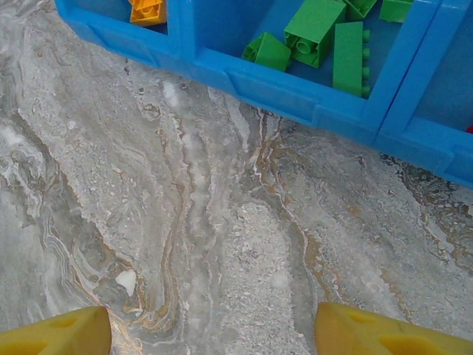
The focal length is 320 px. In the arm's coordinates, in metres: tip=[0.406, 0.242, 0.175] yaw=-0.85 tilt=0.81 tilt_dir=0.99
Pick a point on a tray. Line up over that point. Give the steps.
Tray: at (274, 82)
Going straight down, the gripper lands at: (270, 313)
Error right in the picture ≈ 0.021 m
Error up in the picture ≈ 0.149 m
Picture right, in the arm's axes = (cos(yaw), sin(yaw)) = (cos(-0.85), sin(-0.85)) = (0.660, -0.751)
Picture up, in the arm's axes = (-sin(yaw), cos(yaw)) = (0.751, 0.660)
Move = error right × picture right + error up × picture up = 0.021 × (0.660, -0.751) + 0.149 × (0.751, 0.660) = (0.126, 0.083) m
New position = tip + move = (0.406, 0.242) + (0.126, 0.083) = (0.532, 0.325) m
Distance to move = √(0.126² + 0.083²) = 0.151 m
Lined up before moving (within 0.02 m)? 0.151 ≥ 0.02, so no
